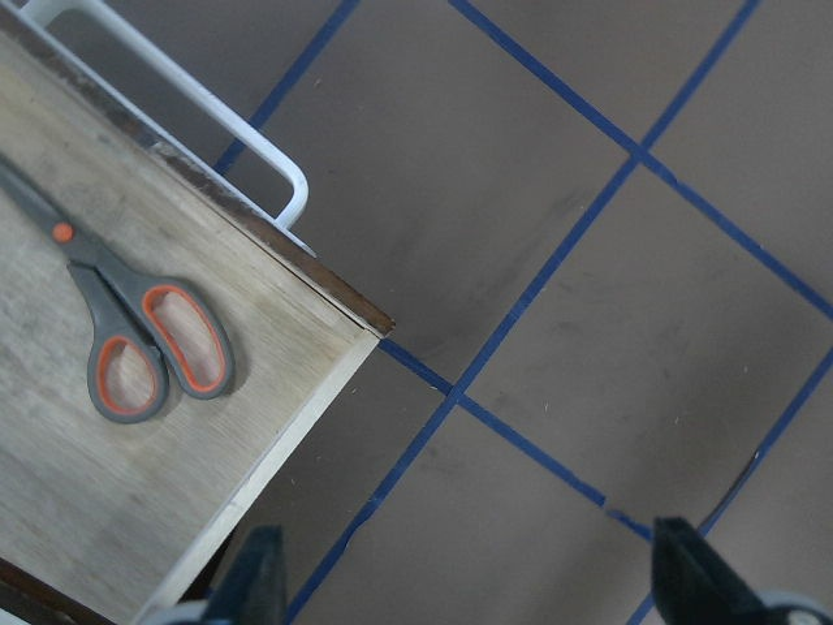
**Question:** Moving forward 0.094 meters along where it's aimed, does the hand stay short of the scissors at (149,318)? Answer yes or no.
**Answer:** Yes.

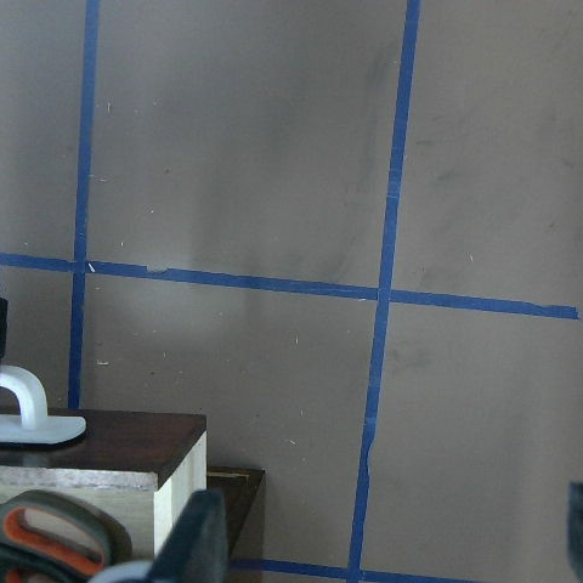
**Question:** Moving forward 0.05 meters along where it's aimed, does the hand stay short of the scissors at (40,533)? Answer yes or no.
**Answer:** Yes.

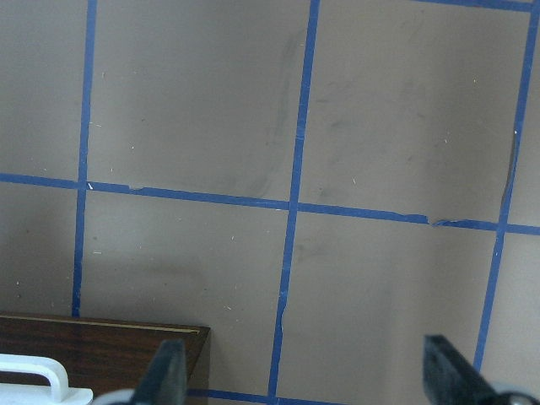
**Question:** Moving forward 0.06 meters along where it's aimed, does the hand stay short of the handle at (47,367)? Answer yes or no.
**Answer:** Yes.

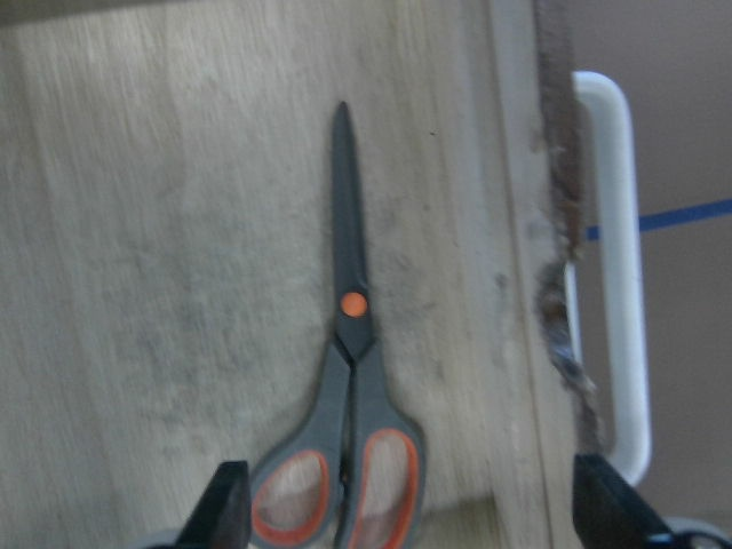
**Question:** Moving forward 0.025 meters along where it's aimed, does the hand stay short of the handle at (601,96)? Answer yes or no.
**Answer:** Yes.

